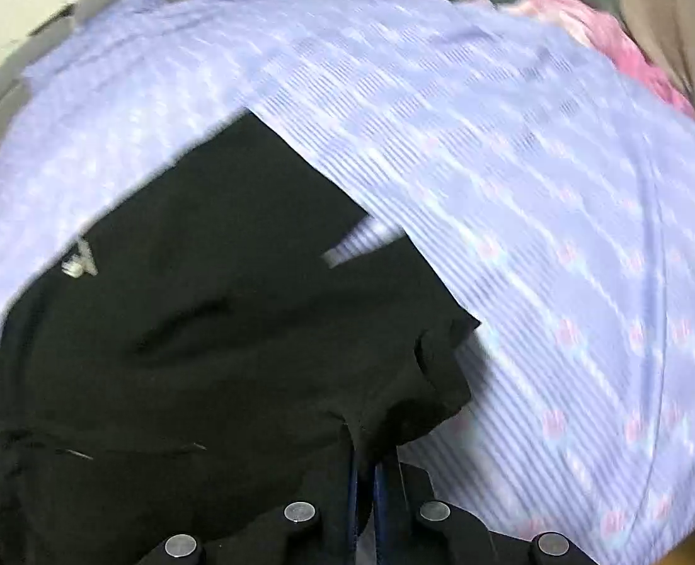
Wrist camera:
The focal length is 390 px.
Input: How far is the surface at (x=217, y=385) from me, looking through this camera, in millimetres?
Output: 235
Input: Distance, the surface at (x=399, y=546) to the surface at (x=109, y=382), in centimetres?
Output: 27.1
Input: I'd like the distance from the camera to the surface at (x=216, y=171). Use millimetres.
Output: 392
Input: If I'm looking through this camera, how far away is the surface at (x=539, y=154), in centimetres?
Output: 31.9
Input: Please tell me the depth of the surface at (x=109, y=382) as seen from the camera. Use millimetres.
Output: 252
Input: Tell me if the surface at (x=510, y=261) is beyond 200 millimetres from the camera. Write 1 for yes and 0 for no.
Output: 1
